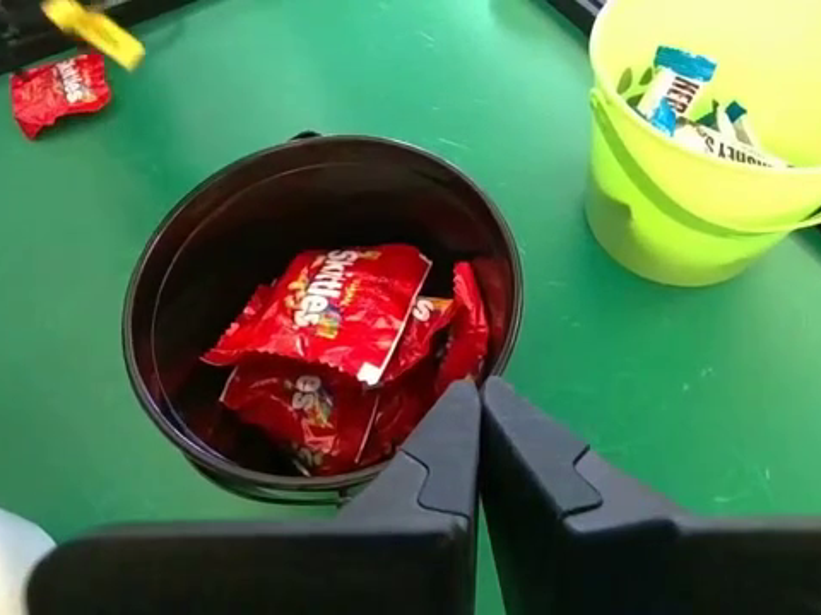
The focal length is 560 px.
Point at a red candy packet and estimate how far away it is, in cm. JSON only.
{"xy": [60, 87], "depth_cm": 42.4}
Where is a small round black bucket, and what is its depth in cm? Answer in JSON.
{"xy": [325, 190], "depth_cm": 25.2}
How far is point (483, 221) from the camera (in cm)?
22.4
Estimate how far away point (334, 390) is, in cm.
24.6
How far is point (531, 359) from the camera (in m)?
0.31
